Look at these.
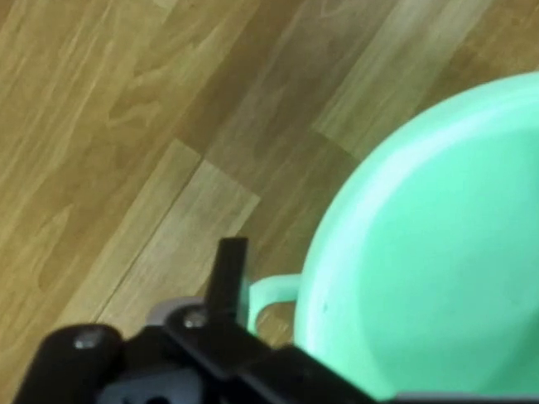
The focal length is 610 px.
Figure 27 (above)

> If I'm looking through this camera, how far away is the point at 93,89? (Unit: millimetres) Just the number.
243
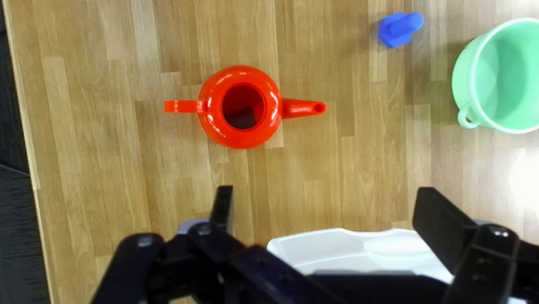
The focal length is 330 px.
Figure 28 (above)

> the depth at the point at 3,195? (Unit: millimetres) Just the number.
1177
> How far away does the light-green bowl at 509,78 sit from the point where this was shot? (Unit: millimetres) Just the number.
526
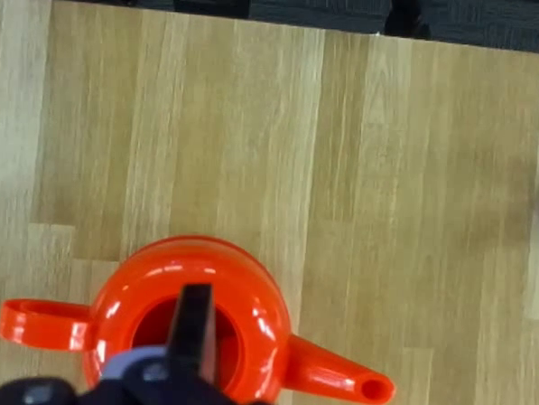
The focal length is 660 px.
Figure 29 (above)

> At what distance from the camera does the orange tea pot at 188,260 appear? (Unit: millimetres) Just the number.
318
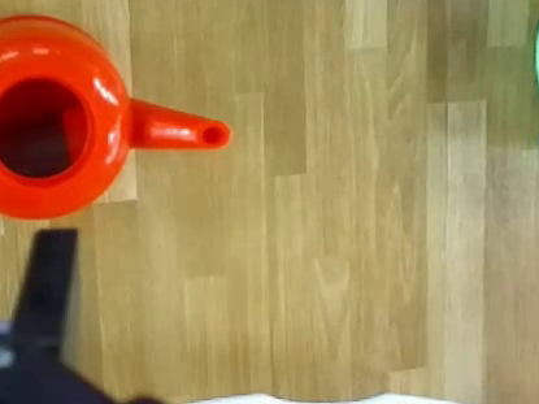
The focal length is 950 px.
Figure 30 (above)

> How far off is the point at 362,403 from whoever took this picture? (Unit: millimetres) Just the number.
608
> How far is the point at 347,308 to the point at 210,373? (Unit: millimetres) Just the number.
100
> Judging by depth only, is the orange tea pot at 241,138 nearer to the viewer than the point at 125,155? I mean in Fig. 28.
Yes
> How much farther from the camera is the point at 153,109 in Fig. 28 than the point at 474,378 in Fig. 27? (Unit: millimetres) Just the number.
225
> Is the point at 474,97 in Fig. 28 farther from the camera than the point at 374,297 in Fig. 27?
Yes
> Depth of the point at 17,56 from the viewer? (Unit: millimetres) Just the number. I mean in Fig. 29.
397
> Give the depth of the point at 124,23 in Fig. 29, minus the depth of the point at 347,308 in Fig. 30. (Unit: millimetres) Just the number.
-241
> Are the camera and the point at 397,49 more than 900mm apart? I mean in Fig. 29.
No
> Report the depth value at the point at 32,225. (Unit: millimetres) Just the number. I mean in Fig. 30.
568
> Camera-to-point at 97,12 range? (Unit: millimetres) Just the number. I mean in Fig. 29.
399
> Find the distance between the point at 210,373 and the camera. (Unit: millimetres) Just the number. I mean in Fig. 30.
626
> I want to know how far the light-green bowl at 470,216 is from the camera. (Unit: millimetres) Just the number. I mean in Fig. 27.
226
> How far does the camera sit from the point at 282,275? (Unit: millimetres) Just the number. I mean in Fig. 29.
399
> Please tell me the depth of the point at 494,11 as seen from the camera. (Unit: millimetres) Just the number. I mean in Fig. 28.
517
